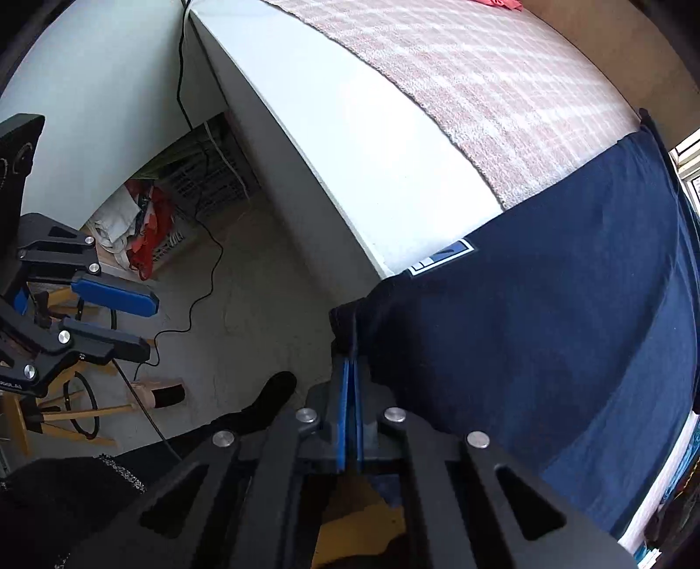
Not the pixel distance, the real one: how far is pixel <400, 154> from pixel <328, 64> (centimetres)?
11.7 cm or so.
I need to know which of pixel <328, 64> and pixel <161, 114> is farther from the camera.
That's pixel <161, 114>.
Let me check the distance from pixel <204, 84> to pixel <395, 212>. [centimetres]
Straight line: 53.3 cm.
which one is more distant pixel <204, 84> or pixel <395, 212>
I think pixel <204, 84>.
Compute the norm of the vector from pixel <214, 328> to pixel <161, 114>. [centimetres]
approx 70.3 cm
